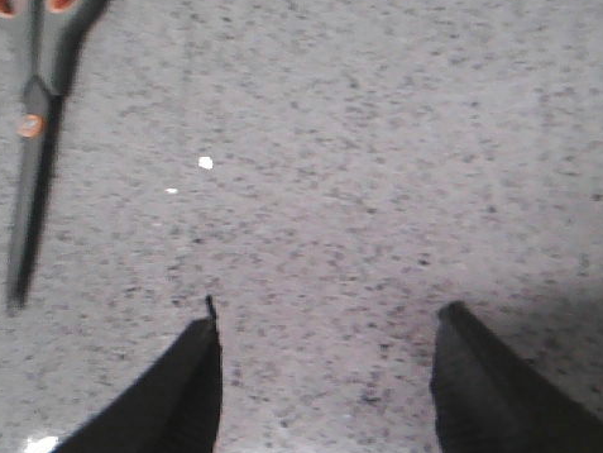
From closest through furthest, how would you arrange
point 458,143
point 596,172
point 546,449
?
point 546,449 → point 596,172 → point 458,143

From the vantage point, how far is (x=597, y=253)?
17.6cm

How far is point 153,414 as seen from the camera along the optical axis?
8.3 centimetres

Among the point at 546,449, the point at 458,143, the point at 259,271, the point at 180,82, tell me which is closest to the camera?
the point at 546,449

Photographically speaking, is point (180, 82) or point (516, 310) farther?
point (180, 82)

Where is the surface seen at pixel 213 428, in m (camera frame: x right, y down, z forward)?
(-0.015, 0.034, 0.108)

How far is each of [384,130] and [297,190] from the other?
3.8cm

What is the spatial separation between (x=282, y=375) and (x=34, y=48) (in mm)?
197

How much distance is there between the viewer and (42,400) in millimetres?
254

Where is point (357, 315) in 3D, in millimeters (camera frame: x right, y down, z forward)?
(18, 29, 204)

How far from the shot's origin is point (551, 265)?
0.594ft

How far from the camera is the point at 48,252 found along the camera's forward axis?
0.272 metres

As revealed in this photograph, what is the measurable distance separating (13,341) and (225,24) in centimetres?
15.9

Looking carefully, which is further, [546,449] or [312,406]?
[312,406]

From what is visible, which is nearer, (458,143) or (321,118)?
(458,143)

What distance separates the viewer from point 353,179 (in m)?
0.216

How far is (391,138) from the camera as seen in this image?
0.700ft

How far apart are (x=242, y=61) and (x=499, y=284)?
0.446 feet

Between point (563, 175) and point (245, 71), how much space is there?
0.129 meters

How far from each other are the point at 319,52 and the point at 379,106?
3.7 cm

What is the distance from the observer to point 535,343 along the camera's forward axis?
179 millimetres

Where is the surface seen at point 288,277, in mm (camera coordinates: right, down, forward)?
(-4, 18, 218)

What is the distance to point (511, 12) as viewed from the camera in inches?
8.06
